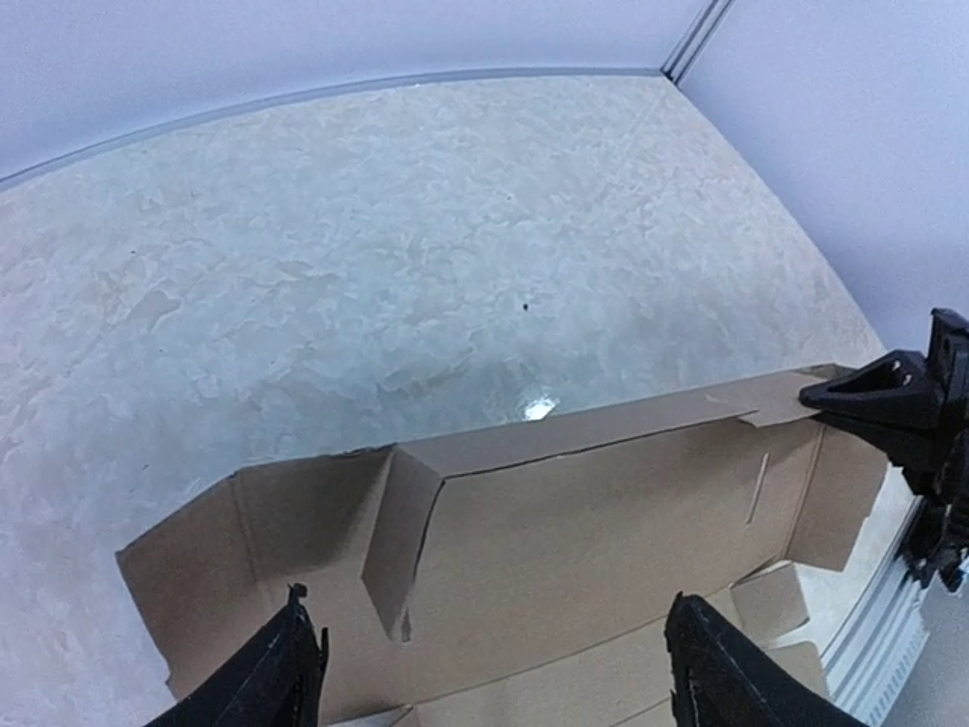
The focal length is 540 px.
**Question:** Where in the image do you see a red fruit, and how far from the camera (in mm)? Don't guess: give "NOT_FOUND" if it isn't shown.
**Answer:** NOT_FOUND

